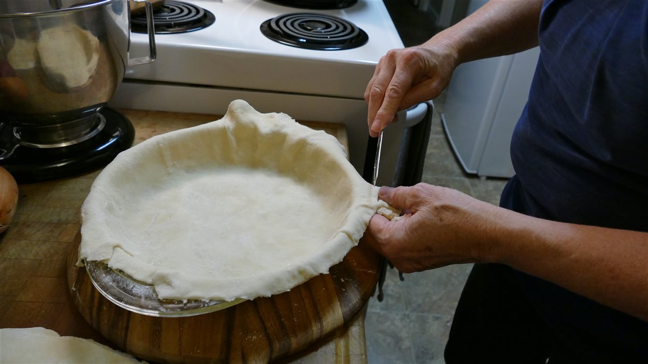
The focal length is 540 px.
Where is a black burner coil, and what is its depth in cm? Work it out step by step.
Position in the image: (314, 31)
Opposite edges: (261, 26), (367, 38)
Size in pixels = sqrt((367 - 261)**2 + (38 - 26)**2) = 107 px
Actual size ~ 18.1 cm
Depth = focal length * actual size / size in pixels = 540 * 18.1 / 107 = 91.3 cm
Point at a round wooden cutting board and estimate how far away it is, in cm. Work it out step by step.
Position in the image: (236, 321)
Opposite edges: (96, 329), (370, 295)
Size in pixels = sqrt((370 - 96)**2 + (329 - 295)**2) = 276 px
Actual size ~ 26.4 cm
Depth = focal length * actual size / size in pixels = 540 * 26.4 / 276 = 51.7 cm
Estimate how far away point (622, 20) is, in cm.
56.7
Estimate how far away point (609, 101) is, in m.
0.56
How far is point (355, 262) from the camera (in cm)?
59.5
